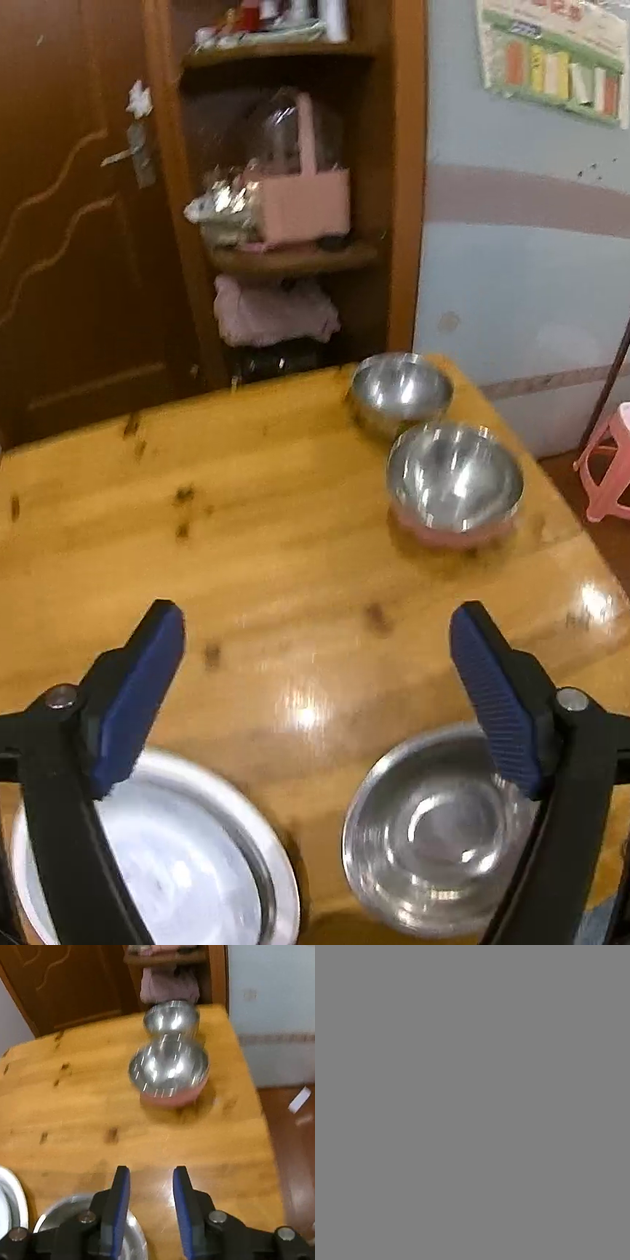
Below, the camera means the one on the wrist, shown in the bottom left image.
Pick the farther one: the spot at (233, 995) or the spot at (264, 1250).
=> spot at (233, 995)
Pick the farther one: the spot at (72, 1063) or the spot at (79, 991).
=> spot at (79, 991)
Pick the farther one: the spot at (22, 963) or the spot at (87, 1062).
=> spot at (22, 963)
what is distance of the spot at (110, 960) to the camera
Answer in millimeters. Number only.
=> 1182
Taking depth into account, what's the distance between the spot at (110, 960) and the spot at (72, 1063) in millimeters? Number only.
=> 1040
